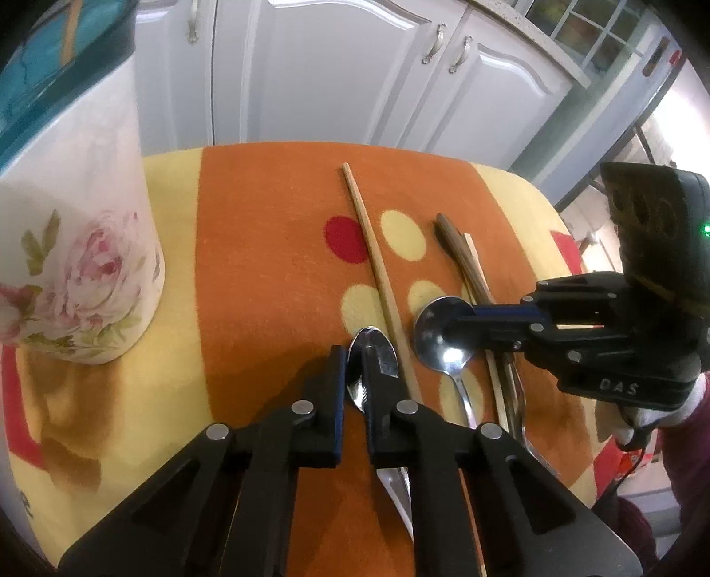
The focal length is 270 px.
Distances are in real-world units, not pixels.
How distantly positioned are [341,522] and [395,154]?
0.877ft

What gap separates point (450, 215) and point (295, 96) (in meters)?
0.451

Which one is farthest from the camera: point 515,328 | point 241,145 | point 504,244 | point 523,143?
point 523,143

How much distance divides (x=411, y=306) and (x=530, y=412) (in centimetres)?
11.6

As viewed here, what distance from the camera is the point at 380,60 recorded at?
394 mm

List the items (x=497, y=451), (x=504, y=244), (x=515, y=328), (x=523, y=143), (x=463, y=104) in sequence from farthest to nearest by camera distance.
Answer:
(x=523, y=143), (x=463, y=104), (x=504, y=244), (x=515, y=328), (x=497, y=451)

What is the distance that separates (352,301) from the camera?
0.147m

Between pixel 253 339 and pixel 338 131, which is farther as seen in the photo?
pixel 338 131

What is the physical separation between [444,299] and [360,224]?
0.072m

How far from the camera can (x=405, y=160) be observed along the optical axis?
0.223 meters

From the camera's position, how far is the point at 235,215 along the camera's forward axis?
0.152 metres

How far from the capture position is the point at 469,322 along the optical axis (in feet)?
0.431

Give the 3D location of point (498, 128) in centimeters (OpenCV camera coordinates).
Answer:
(41.8, -46.0, 59.5)

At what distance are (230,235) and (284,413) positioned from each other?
4.35 inches

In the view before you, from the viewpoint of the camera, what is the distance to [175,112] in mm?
377

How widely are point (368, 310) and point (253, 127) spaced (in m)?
0.541

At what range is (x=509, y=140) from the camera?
637mm

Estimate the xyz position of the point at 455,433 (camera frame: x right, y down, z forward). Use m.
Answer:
(0.031, 0.043, 0.070)

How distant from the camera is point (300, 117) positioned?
19.50 inches

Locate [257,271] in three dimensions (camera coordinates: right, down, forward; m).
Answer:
(-0.050, -0.010, 0.140)

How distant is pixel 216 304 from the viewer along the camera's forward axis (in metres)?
0.126

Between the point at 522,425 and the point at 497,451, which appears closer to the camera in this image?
the point at 497,451

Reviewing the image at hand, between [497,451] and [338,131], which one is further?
[338,131]
